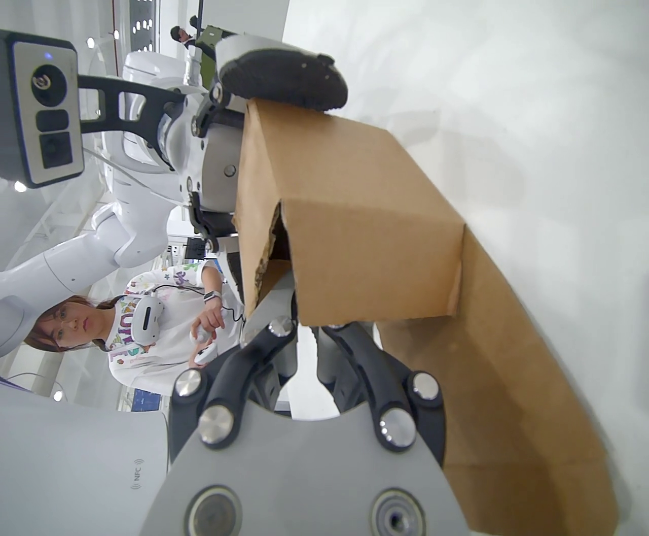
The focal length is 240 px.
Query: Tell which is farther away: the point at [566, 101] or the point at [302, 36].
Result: The point at [302, 36] sits farther back.
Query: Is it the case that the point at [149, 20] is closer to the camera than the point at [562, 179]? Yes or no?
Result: No
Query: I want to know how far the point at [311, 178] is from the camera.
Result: About 8.3 centimetres from the camera.
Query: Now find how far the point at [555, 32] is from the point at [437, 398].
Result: Approximately 11.5 centimetres.
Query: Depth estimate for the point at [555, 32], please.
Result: The point at [555, 32] sits about 6.3 centimetres away.
